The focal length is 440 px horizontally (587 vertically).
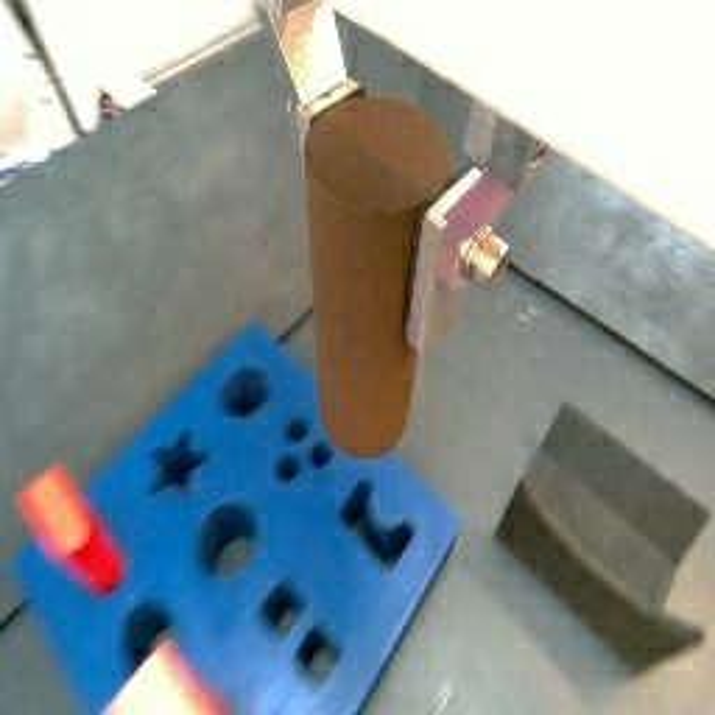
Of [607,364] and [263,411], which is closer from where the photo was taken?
[263,411]

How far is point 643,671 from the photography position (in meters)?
0.305

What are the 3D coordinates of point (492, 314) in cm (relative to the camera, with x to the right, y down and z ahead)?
(15.8, -3.8, 48.0)

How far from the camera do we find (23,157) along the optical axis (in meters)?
0.502

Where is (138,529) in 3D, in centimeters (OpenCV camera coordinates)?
(-15.4, 9.2, 31.7)

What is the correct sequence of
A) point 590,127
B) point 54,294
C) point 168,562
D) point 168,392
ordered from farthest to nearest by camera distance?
point 168,392 > point 54,294 > point 168,562 > point 590,127

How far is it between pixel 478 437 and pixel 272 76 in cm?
34.5

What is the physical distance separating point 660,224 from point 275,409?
0.392 m

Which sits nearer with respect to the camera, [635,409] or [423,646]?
[423,646]

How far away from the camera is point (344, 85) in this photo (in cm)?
14.1

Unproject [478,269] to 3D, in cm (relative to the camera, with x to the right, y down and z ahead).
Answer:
(3.5, -1.8, 11.6)

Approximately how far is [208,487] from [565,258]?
403mm

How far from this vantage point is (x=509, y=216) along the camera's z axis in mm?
503

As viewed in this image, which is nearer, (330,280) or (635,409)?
(330,280)

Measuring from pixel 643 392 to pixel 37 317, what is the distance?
546mm

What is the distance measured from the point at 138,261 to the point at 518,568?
14.76 inches

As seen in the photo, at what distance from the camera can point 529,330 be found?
46.9 cm

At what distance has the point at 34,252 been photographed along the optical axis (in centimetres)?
34.0

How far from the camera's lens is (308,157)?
0.126 metres

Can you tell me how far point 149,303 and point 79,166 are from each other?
0.098m

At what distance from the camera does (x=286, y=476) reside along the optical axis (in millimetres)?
356

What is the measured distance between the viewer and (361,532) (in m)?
0.360

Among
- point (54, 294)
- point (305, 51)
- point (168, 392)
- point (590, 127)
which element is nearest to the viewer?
point (590, 127)
